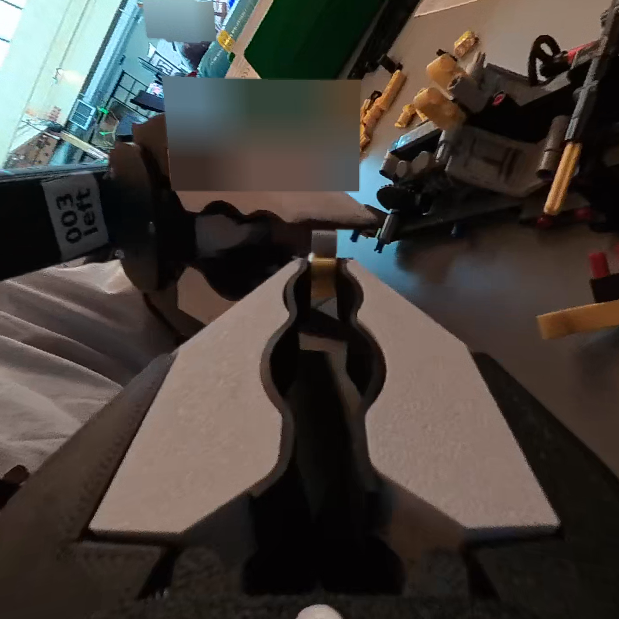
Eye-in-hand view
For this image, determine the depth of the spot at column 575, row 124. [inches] About 6 inches
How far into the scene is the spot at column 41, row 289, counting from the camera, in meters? About 0.41 meters
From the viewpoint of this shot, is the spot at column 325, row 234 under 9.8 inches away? Yes
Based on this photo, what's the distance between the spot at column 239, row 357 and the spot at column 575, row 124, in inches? About 5 inches
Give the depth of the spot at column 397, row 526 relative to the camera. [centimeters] About 7 centimeters
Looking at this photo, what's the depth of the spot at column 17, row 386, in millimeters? About 330 millimeters
